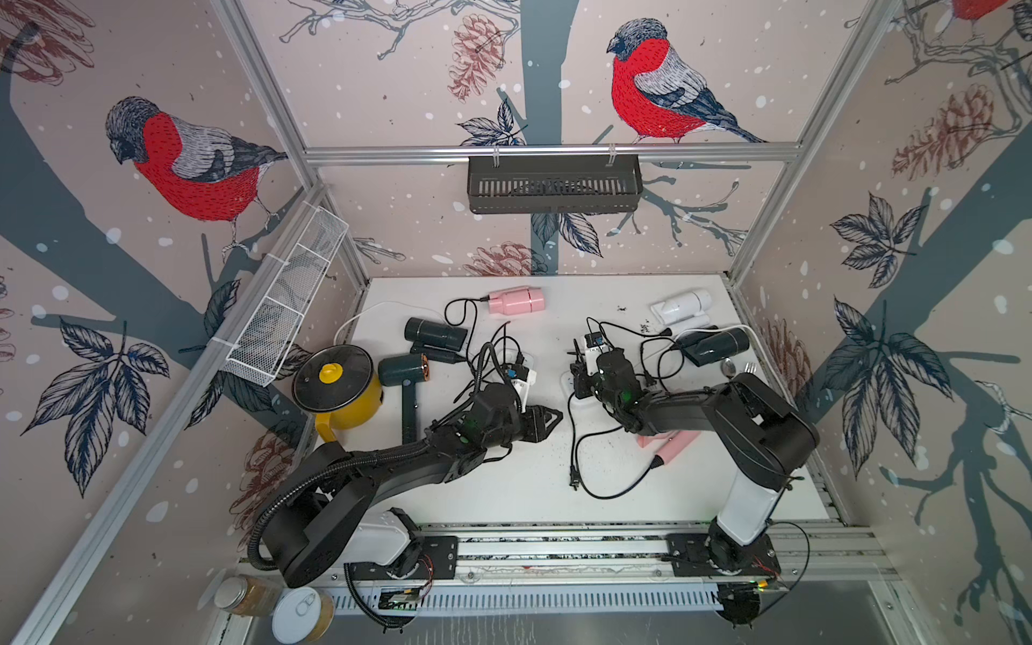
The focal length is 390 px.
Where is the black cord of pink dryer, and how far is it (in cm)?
(483, 299), 115.4 cm
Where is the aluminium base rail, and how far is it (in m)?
(446, 571), 0.731 m
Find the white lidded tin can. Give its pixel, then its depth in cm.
(300, 614), 64.9 cm
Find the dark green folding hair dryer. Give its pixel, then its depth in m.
(705, 348), 1.006 m
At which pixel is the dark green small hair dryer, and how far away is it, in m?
(442, 343), 1.023 m
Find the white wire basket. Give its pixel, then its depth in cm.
(297, 274), 93.0 cm
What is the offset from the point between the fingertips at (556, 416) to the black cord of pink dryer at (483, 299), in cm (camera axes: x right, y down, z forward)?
-19.1, -25.9, 32.5
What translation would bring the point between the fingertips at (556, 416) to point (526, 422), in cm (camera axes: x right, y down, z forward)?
-6.2, -1.2, -8.4
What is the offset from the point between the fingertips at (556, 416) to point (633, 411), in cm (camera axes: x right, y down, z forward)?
13.3, -4.2, -11.7
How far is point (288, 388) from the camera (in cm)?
86.1
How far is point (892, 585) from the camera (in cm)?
72.3
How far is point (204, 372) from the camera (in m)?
0.615
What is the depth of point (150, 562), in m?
0.591
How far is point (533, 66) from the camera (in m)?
0.834
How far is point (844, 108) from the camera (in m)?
0.842
